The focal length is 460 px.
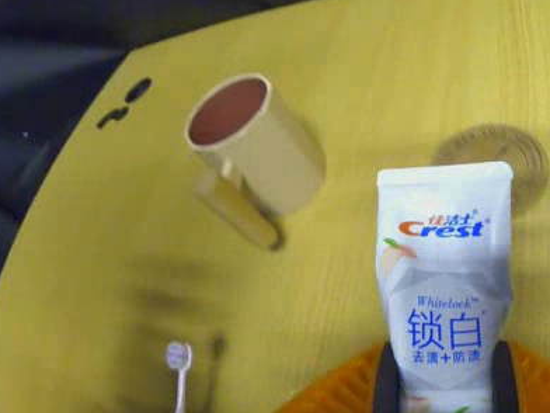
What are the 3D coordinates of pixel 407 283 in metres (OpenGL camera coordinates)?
(0.038, -0.026, -0.129)

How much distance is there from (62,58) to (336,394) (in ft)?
2.922

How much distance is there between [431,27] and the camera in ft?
1.436

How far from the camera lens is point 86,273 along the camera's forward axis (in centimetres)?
50.1

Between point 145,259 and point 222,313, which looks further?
point 145,259

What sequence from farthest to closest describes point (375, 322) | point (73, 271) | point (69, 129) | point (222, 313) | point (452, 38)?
1. point (69, 129)
2. point (73, 271)
3. point (452, 38)
4. point (222, 313)
5. point (375, 322)

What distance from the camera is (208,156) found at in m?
0.326

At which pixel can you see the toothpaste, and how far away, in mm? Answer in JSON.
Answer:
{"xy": [444, 270], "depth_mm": 125}

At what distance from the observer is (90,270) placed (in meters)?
0.499

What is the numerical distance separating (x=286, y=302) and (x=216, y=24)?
0.523 m

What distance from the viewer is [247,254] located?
384mm

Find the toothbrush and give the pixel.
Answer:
(178, 389)

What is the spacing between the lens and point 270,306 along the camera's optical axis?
0.343 m

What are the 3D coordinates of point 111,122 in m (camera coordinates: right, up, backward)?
(-0.270, 0.136, -0.679)

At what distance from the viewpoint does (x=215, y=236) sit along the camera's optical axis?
0.419m

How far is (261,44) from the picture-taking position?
0.592m

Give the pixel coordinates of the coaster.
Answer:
(517,155)

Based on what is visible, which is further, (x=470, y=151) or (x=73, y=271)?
(x=73, y=271)

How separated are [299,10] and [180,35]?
25.8cm

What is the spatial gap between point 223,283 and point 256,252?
0.042m

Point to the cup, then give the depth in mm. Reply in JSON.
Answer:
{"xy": [250, 151], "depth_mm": 322}
